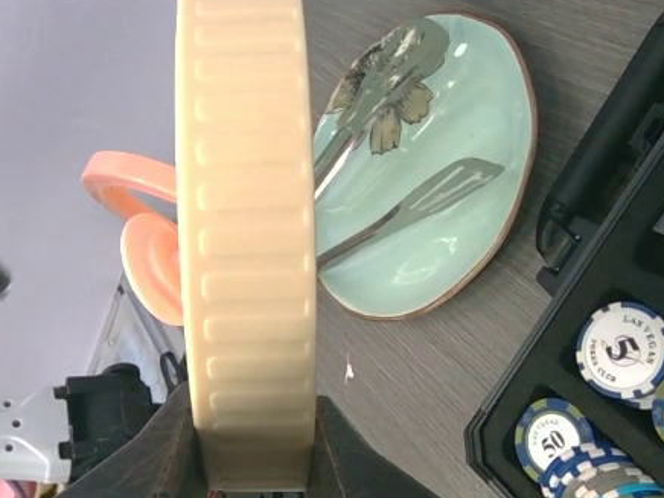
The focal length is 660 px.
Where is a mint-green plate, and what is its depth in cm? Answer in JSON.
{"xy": [460, 114], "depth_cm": 39.9}
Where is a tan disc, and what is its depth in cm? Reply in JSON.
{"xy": [244, 183], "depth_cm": 9.8}
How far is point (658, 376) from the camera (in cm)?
25.5
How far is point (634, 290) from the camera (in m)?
0.265
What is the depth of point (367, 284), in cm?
43.8
